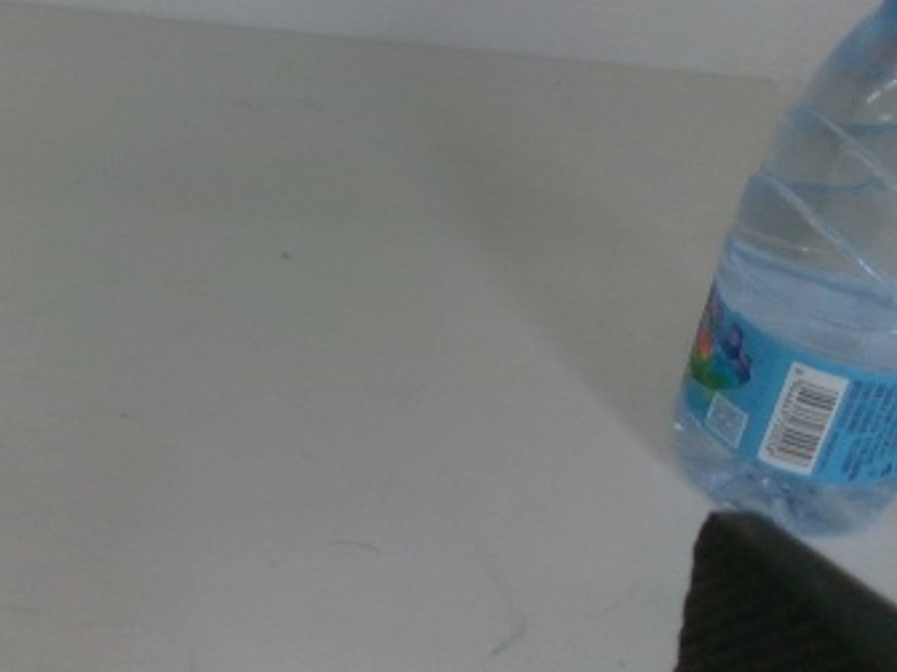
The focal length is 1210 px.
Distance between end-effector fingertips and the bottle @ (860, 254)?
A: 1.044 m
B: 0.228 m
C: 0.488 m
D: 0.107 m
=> B: 0.228 m
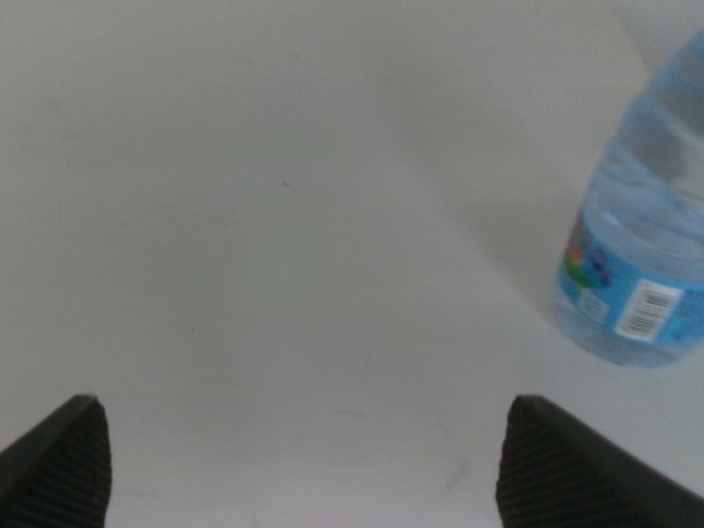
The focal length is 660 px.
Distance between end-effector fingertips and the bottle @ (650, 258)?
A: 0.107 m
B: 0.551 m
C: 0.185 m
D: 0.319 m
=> C: 0.185 m
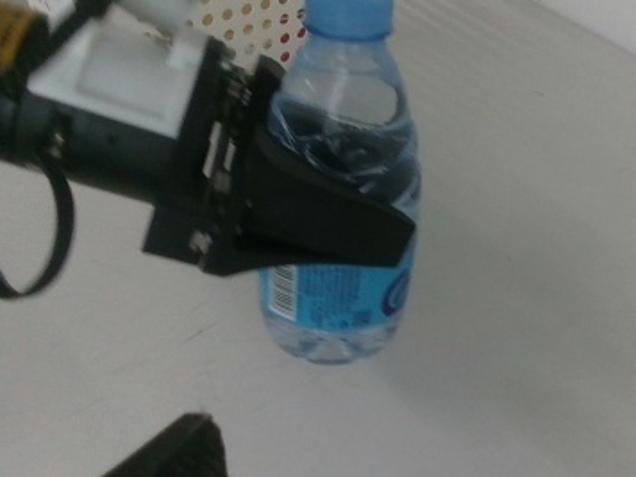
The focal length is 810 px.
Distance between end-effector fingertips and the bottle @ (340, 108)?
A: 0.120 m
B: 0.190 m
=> B: 0.190 m
